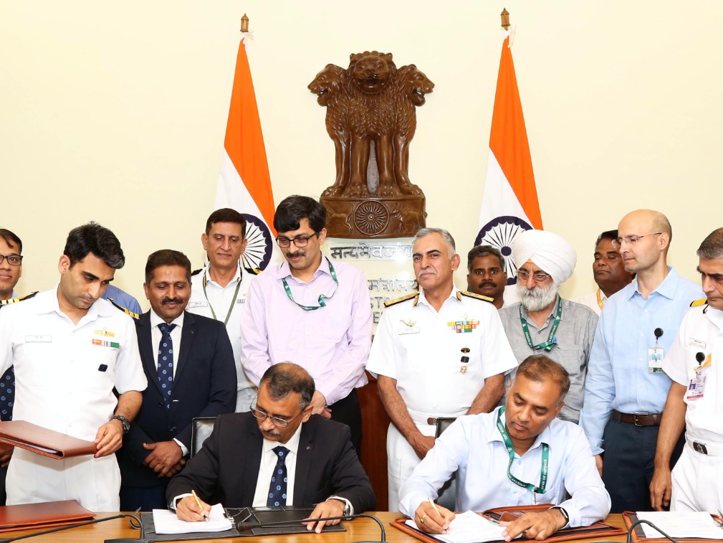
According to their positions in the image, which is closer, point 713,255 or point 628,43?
point 713,255

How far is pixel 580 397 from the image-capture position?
385 centimetres

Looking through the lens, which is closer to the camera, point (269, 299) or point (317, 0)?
point (269, 299)

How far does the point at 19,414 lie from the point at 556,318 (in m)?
2.33

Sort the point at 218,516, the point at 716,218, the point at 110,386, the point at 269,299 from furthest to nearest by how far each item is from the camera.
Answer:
the point at 716,218 → the point at 269,299 → the point at 110,386 → the point at 218,516

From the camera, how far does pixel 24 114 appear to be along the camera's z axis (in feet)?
19.5

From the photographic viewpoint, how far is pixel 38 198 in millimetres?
5936

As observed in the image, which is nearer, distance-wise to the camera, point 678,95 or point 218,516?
point 218,516

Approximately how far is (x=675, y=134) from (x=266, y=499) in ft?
13.2

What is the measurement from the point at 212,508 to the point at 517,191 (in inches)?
135

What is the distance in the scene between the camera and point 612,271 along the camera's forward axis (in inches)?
181

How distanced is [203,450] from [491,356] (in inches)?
54.9

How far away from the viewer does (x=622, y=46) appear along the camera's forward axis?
573 centimetres

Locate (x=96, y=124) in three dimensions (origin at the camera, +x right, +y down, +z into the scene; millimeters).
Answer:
(-1828, -1011, 5916)

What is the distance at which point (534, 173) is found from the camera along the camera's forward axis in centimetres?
577

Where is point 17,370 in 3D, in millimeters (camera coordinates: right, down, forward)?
(-1321, 380, 3274)

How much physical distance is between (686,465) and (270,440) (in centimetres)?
152

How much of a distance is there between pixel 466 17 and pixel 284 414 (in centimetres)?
375

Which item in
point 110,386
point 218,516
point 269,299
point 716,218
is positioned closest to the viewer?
point 218,516

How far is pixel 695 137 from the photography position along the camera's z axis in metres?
5.70

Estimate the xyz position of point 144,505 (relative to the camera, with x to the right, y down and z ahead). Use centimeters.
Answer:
(-95, 103, 373)

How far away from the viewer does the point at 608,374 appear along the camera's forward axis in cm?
362

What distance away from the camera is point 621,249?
357 cm
